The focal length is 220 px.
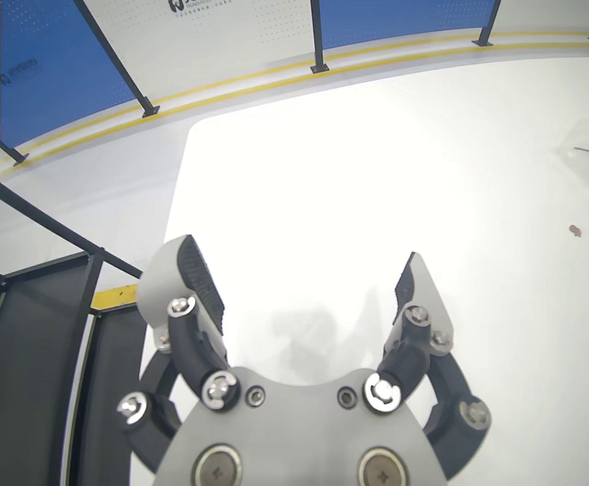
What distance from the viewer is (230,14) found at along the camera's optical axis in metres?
1.316

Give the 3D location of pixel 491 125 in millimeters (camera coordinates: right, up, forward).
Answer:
(261, 160, 280)

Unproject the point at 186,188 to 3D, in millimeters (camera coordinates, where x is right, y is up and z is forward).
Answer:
(-159, 77, 304)

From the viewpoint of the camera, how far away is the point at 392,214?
0.232 meters

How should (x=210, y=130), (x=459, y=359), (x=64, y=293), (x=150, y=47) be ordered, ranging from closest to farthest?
1. (x=459, y=359)
2. (x=210, y=130)
3. (x=64, y=293)
4. (x=150, y=47)

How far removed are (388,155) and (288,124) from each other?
0.166 meters

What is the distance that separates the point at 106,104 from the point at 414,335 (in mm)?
2560

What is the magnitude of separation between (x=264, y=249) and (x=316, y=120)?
0.765ft

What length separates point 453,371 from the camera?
77 millimetres

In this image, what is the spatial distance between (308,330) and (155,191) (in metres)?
1.581

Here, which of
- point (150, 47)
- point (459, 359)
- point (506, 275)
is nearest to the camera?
point (459, 359)

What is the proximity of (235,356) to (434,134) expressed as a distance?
0.353m

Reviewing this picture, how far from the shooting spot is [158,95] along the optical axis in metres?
1.743

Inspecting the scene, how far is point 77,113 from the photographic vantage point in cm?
167.4

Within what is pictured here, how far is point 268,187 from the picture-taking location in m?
0.281

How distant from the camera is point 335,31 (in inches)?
63.73

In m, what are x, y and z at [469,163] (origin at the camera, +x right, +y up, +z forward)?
(0.202, 0.096, 0.253)

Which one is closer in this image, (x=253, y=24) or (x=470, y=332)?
(x=470, y=332)

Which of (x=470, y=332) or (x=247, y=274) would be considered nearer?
(x=470, y=332)

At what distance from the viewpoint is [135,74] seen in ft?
5.036

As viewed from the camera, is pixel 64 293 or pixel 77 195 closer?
pixel 64 293

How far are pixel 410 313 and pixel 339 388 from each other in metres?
0.042

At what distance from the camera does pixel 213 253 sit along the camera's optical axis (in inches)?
9.53
